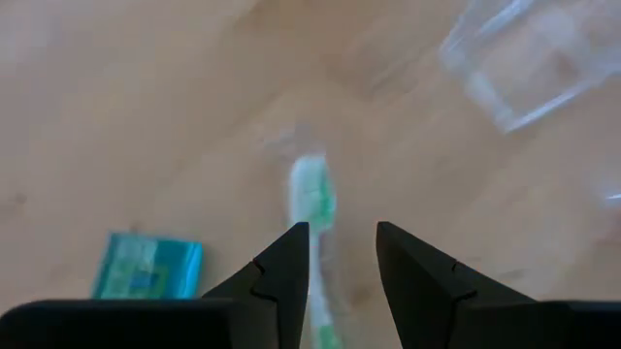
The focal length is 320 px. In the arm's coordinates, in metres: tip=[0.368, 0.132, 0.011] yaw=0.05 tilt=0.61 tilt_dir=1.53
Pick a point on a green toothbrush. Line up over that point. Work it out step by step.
Green toothbrush: at (312, 200)
Spot straight below the gripper: (336, 235)
Error right in the image ≈ -0.009 m
Error up in the image ≈ 0.013 m
Image right, in the arm's axes = (cos(yaw), sin(yaw)) = (cos(0.05), sin(0.05)) = (0.999, 0.050)
Image up, in the arm's axes = (-sin(yaw), cos(yaw)) = (-0.050, 0.999)
Move = error right × image right + error up × image up = -0.009 × (0.999, 0.050) + 0.013 × (-0.050, 0.999) = (-0.010, 0.013) m
Goal = tip + move = (0.368, 0.132) + (-0.010, 0.013) = (0.358, 0.145) m
Length of the move = √((-0.010)² + 0.013²) = 0.016 m
Lined up to begin with (within 0.02 m)? 0.016 < 0.02, so yes
